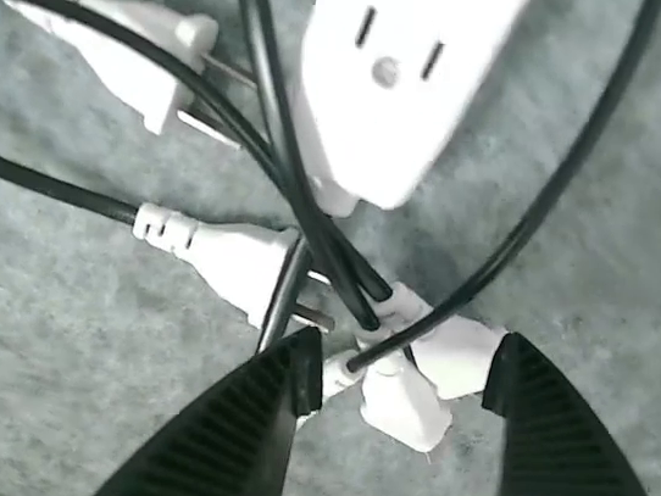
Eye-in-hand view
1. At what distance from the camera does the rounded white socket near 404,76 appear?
Somewhere near 95 mm.
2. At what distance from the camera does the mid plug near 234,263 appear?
Somewhere near 133 mm.
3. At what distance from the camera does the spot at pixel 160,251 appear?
Somewhere near 146 mm.
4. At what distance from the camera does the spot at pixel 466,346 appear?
Somewhere near 136 mm.
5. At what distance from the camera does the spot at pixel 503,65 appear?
Somewhere near 110 mm.
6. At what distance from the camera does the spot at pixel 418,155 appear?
Somewhere near 102 mm.
